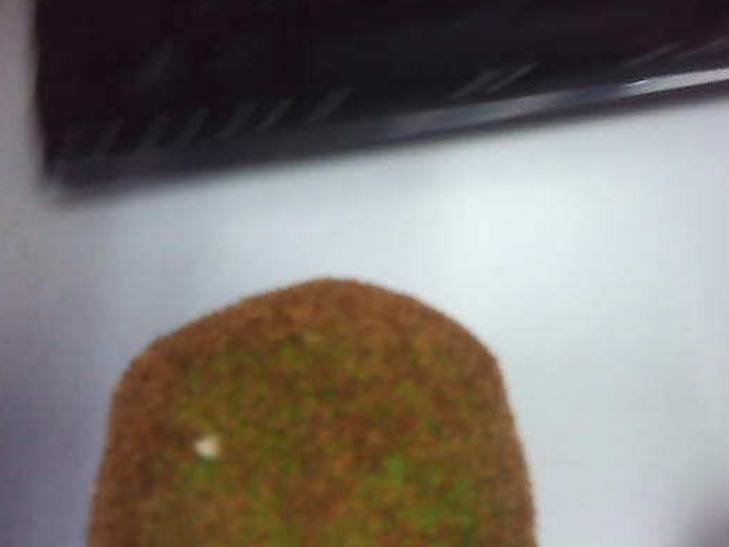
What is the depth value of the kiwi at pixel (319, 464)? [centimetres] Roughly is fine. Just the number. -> 6
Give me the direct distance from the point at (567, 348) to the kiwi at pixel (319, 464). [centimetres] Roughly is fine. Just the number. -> 14
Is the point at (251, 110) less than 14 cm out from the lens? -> no
